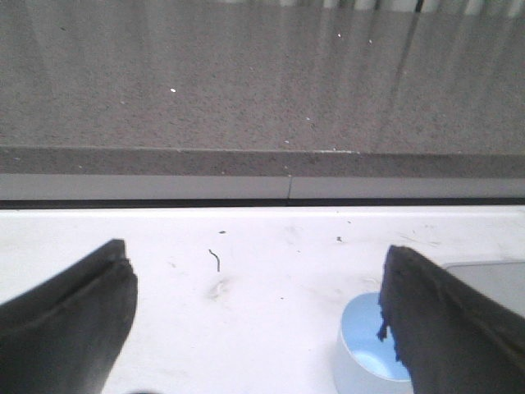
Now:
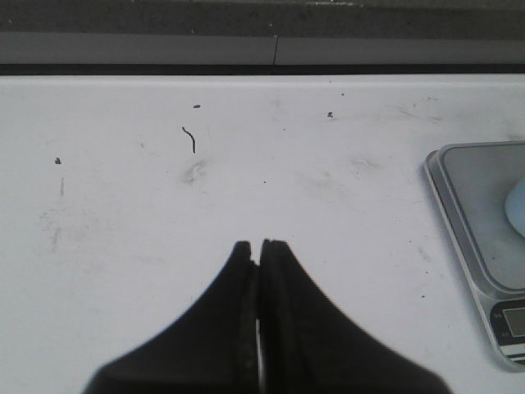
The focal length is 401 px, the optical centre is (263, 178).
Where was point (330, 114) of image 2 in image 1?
[338, 238]
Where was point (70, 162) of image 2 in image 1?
hidden
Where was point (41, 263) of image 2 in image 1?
hidden
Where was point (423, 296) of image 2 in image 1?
out of view
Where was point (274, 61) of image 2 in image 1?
[288, 196]
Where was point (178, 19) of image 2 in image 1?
[211, 163]
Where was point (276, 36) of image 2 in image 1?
[290, 176]
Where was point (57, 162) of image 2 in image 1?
hidden
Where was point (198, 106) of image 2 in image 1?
[224, 232]
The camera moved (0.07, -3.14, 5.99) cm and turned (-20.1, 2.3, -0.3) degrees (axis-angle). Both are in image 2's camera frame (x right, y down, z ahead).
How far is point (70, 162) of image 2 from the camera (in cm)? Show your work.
In image 1: hidden, so can't triangulate
Estimated depth ≈ 38.4 cm
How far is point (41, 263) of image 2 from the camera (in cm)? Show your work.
In image 1: hidden, so can't triangulate
Estimated depth ≈ 33.0 cm
